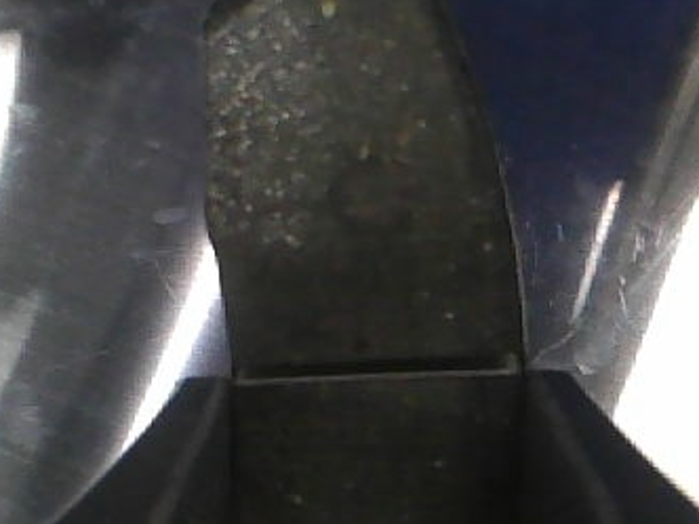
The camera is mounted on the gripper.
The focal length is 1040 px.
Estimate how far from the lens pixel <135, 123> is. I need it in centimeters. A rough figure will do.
35 centimetres
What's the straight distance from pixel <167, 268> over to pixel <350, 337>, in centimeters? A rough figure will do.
22 centimetres
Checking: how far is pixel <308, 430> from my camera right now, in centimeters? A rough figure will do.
10 centimetres
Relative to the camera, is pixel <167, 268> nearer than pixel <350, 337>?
no
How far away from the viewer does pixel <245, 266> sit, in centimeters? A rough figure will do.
12 centimetres
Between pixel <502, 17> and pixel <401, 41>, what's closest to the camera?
pixel <401, 41>
